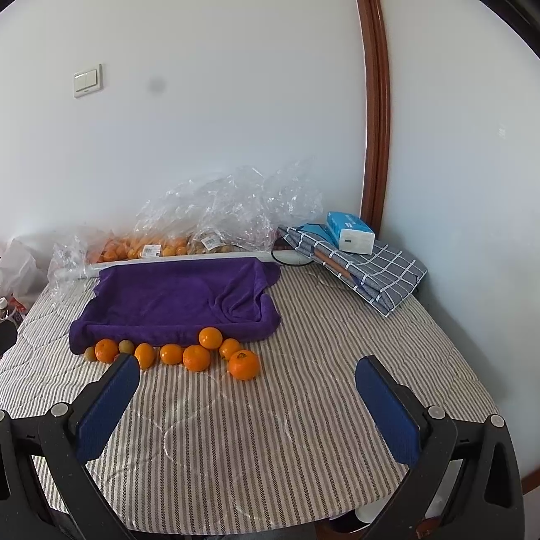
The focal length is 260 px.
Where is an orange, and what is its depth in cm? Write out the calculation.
Position in the image: (195, 357)
Opposite edges: (182, 358), (210, 358)
Size in pixels = 210 - 182 = 28 px
True size: about 3.9 cm
Distance = focal length * true size / size in pixels = 260 * 3.9 / 28 = 36.2 cm
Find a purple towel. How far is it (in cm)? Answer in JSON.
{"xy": [153, 302], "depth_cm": 47.5}
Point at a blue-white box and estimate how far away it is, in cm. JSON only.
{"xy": [351, 235], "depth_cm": 54.2}
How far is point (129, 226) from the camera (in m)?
0.67
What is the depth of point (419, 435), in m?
0.06
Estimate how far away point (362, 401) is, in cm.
29.4
